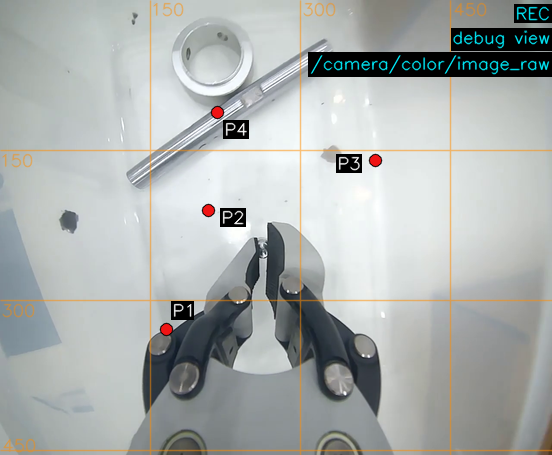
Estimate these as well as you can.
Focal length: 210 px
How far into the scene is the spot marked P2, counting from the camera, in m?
0.151

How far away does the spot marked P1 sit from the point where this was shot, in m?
0.158

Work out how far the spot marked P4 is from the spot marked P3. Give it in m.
0.118

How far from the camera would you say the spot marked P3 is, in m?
0.152

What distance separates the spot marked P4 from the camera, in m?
0.139

